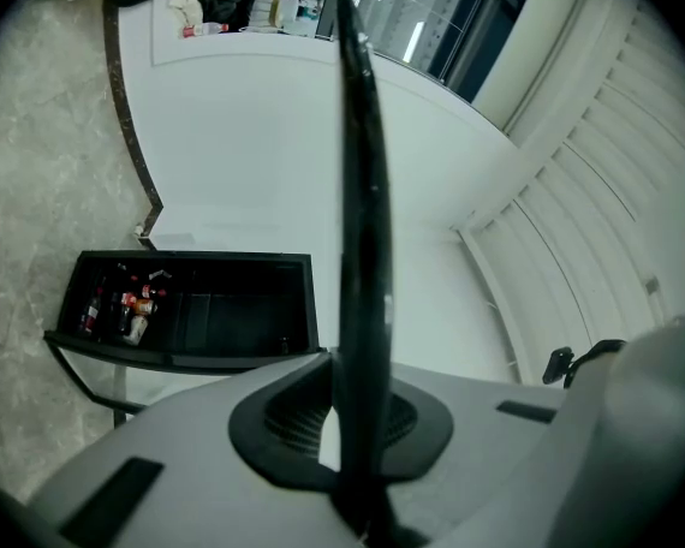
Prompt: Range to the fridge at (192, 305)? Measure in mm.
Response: 698 millimeters

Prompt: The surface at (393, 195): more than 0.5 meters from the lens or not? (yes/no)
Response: yes

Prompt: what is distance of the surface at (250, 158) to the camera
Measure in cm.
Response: 81.2 centimeters

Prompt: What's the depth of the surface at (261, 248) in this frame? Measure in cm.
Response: 104.7 centimeters

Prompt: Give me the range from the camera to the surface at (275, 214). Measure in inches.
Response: 45.4 inches

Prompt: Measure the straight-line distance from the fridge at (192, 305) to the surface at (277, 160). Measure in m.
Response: 0.870 meters

